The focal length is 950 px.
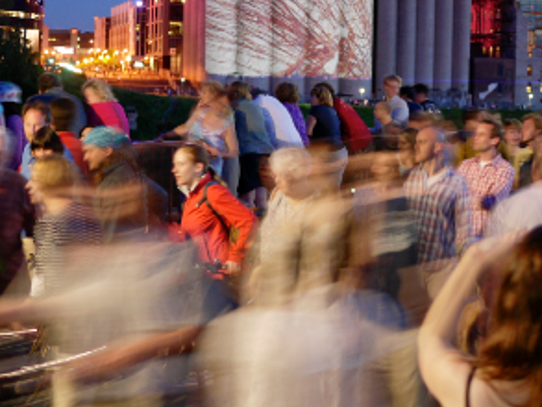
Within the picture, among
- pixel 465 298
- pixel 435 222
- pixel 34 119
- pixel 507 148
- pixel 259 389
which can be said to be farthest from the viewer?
pixel 507 148

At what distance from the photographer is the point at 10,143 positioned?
18.4 ft

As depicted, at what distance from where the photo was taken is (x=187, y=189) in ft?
19.0

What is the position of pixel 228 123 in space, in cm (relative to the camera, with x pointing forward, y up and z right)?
(877, 74, -39)

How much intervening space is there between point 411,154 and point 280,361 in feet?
8.90

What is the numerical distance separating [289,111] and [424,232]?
4.91 metres

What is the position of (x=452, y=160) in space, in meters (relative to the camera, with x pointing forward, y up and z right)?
(6.28, 0.29, 1.22)

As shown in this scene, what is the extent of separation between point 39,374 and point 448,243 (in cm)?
248

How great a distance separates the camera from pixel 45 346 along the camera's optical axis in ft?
15.7

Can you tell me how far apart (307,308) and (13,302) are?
1.74 m

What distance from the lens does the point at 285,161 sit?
4.46 meters

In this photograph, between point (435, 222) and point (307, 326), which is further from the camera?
point (435, 222)

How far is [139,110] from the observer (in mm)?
59055

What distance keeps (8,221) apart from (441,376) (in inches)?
146

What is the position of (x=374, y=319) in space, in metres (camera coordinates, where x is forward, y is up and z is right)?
(4.08, -0.50, 0.45)

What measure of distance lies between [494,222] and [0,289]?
3.00m

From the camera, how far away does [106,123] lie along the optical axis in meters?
8.52

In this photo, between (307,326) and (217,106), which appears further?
(217,106)

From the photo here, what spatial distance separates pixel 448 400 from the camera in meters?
2.50

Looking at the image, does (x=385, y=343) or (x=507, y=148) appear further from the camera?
(x=507, y=148)

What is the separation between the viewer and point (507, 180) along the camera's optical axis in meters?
7.05

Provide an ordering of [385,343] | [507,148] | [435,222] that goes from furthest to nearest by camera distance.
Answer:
[507,148] > [435,222] > [385,343]

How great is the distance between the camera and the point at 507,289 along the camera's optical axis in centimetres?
237
